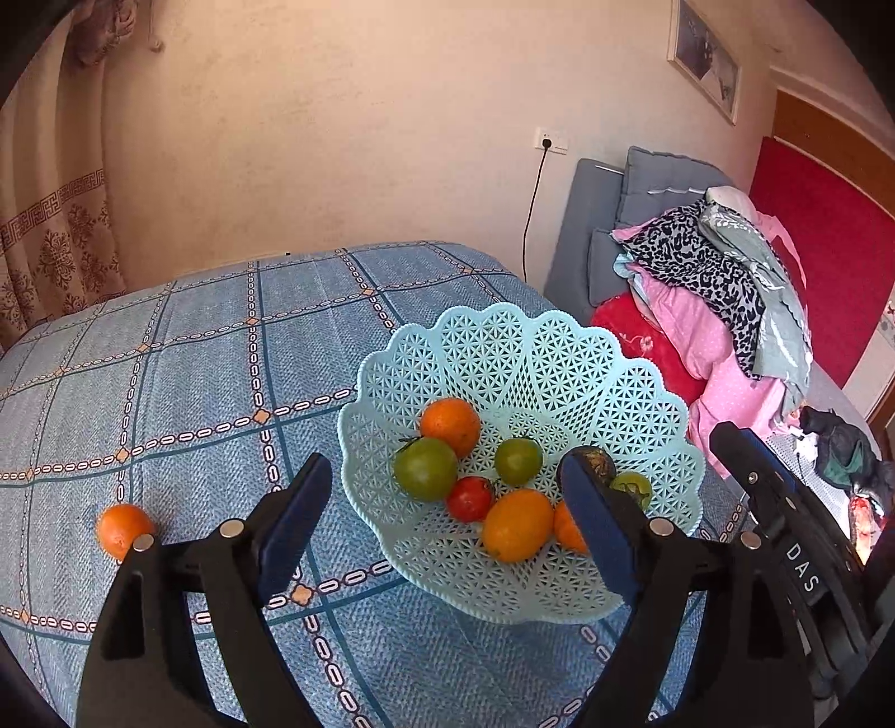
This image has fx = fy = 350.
Estimate the camera's range to the large green tomato at [424, 466].
Depth: 0.174 m.
Can the hand, opened 0.02 m, get around the large green tomato at [424, 466]? Answer yes or no.
No.
